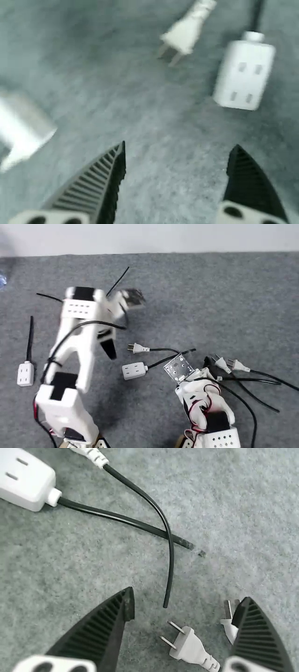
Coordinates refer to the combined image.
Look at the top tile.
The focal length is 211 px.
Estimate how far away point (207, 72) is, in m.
0.161
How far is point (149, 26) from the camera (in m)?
0.144
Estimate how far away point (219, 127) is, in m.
0.185
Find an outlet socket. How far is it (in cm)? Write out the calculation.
Location: (245, 75)
Opposite edges: (232, 107), (257, 32)
Size in pixels = √((257 - 232)² + (107 - 32)²) = 79 px
Physical size ≈ 5.3 cm
Distance = focal length · physical size / size in pixels = 211 · 5.3 / 79 = 14.2 cm
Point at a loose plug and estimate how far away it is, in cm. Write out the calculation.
Location: (186, 34)
Opposite edges: (178, 20), (197, 39)
Size in pixels = √((197 - 178)² + (39 - 20)²) = 27 px
Physical size ≈ 1.9 cm
Distance = focal length · physical size / size in pixels = 211 · 1.9 / 27 = 14.8 cm
